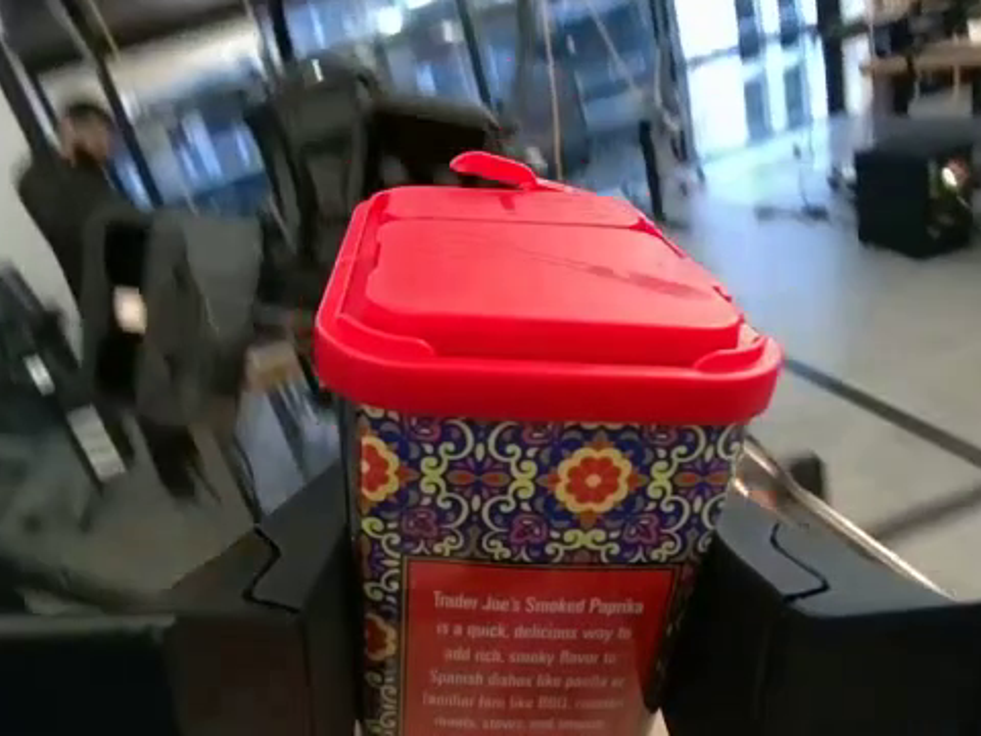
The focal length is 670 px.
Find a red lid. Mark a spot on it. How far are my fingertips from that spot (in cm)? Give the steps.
Where the fingertips would meet: pixel (510, 478), depth ≈ 10.9 cm
Red lid: pixel (520, 307), depth ≈ 6.0 cm
Ahead = object depth - fingertip depth = 6.0 - 10.9 = -4.9 cm
Right of the fingertips ≈ -0.4 cm
Down from the fingertips ≈ -2.4 cm
Straight-line distance = √(ahead² + right² + down²) = √((-4.9)² + (-0.4)² + (-2.4)²) = 5.5 cm
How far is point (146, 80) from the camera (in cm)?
388.3
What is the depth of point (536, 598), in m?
0.070
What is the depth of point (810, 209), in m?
3.987
